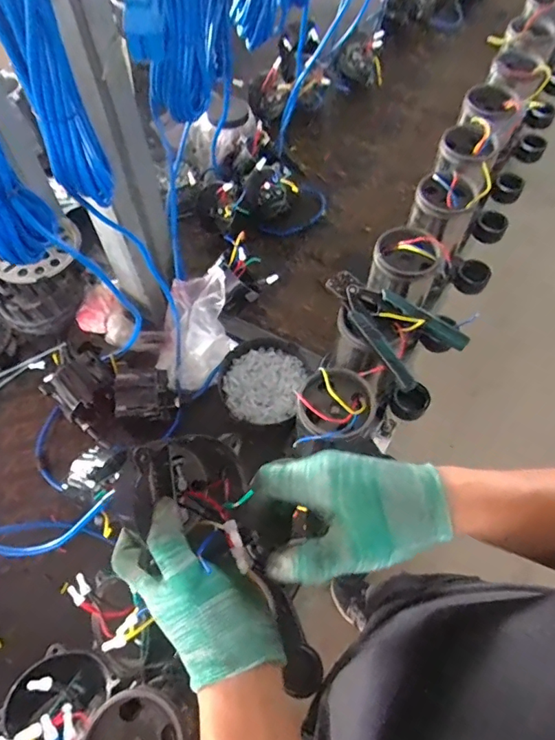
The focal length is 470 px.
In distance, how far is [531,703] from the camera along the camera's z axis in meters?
0.243

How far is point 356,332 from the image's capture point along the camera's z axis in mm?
586

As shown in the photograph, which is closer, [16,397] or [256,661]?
[256,661]

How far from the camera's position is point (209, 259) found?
92.5cm

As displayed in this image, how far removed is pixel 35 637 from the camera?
0.594 meters

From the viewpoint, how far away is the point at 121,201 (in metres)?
0.593

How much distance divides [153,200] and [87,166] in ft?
0.656

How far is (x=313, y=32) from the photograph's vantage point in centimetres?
113.8

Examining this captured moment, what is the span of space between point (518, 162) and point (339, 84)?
0.424 meters

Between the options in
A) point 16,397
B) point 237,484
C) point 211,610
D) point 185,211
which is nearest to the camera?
point 211,610

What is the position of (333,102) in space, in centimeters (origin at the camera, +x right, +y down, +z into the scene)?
(12.7, -60.3, 108.5)

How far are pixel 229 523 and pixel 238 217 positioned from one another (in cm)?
65.8

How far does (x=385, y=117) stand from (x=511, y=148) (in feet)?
0.969

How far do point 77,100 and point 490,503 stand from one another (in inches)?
18.90

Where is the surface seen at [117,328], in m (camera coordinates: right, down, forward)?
(-0.250, -0.064, 0.732)

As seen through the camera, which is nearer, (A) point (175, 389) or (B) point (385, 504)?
(B) point (385, 504)

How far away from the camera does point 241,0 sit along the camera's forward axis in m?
0.656

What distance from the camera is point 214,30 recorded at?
0.585 metres

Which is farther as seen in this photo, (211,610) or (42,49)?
(42,49)

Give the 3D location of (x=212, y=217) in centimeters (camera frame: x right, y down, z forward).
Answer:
(-12.3, -28.5, 88.9)

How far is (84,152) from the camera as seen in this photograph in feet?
1.487

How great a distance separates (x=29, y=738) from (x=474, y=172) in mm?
884

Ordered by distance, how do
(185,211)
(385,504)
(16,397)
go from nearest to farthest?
(385,504) < (16,397) < (185,211)
